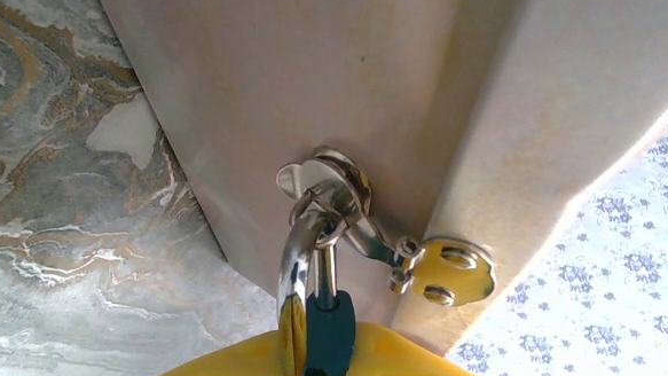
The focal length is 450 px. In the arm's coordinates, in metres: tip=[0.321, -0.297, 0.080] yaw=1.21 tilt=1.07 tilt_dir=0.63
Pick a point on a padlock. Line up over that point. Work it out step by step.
Padlock: at (329, 343)
Where the gripper would land: (106, 213)
Error right in the image: about -0.002 m
Error up in the image: about 0.020 m (as if seen from straight overhead; perspective puts the point's pixel below the landing spot)
Image right, in the arm's axes = (cos(yaw), sin(yaw)) = (cos(1.21), sin(1.21)) = (0.353, 0.936)
Image up, in the arm's axes = (-sin(yaw), cos(yaw)) = (-0.936, 0.353)
Move = error right * image right + error up * image up = -0.002 * (0.353, 0.936) + 0.020 * (-0.936, 0.353) = (-0.019, 0.005) m
Goal = tip + move = (0.321, -0.297) + (-0.019, 0.005) = (0.302, -0.292) m
Length of the move = sqrt((-0.019)^2 + 0.005^2) = 0.01965 m
Lined up already (within 0.02 m)? 0.01965 < 0.02, so yes
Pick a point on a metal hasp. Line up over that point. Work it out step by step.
Metal hasp: at (447, 271)
Where the gripper would land: (106, 213)
Error right in the image: about 0.013 m
Error up in the image: about 0.035 m (as if seen from straight overhead; perspective puts the point's pixel below the landing spot)
Image right, in the arm's axes = (cos(yaw), sin(yaw)) = (cos(1.21), sin(1.21)) = (0.353, 0.936)
Image up, in the arm's axes = (-sin(yaw), cos(yaw)) = (-0.936, 0.353)
Move = error right * image right + error up * image up = 0.013 * (0.353, 0.936) + 0.035 * (-0.936, 0.353) = (-0.028, 0.025) m
Goal = tip + move = (0.321, -0.297) + (-0.028, 0.025) = (0.293, -0.272) m
Length of the move = sqrt((-0.028)^2 + 0.025^2) = 0.038 m
Lined up already (within 0.02 m)? 0.038 >= 0.02, so no
